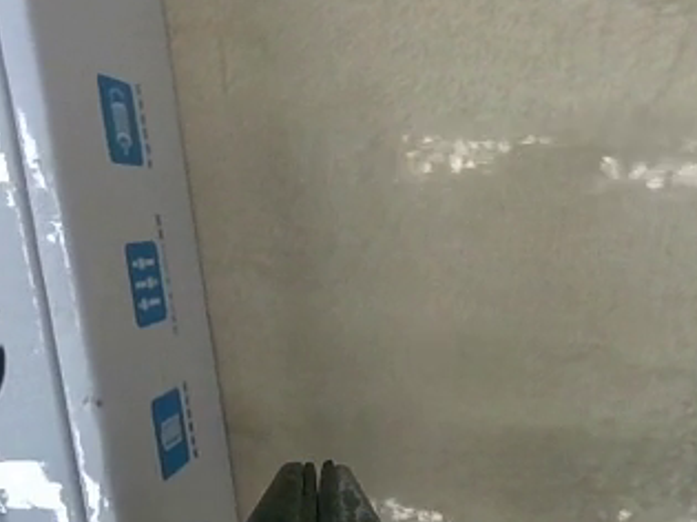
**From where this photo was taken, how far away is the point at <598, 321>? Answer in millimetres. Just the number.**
181

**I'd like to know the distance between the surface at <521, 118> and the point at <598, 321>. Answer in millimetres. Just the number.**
44

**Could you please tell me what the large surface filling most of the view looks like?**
A beige-grey, slightly shiny surface

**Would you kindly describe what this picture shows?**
A close-up view of a mottled beige-grey surface beside a pale panel with blue printed symbols, with dark gripper tips at the bottom edge.

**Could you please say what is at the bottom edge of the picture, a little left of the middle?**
It is a pair of dark, pointed tips that appear to be the gripper's fingers.

